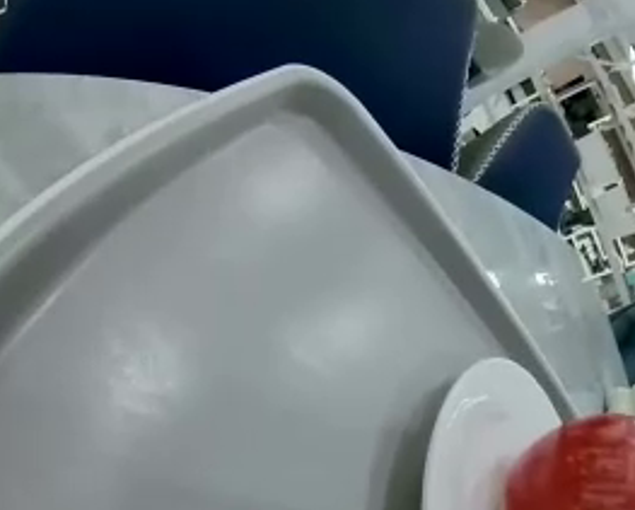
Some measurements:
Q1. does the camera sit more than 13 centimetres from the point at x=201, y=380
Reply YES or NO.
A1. NO

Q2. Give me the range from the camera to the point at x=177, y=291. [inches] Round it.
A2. 4 inches

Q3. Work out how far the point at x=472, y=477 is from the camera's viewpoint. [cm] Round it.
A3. 11 centimetres

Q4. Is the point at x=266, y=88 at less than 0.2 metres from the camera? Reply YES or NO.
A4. YES

